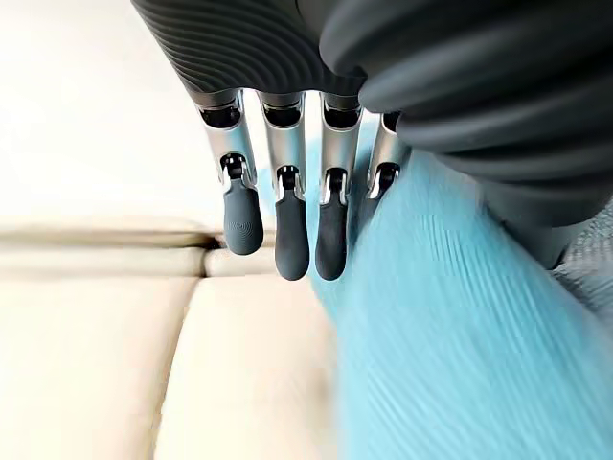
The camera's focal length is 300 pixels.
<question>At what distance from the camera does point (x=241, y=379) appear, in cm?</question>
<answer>Around 31.1 centimetres</answer>
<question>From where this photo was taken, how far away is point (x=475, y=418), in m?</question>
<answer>Around 0.075 metres</answer>
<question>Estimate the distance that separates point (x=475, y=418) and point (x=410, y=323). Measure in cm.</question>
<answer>Around 2.7 centimetres</answer>
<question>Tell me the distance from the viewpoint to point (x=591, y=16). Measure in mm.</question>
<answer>Around 36 millimetres</answer>
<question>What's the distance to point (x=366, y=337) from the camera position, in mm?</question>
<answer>Around 92 millimetres</answer>
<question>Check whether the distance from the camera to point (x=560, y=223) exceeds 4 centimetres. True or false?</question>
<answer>True</answer>
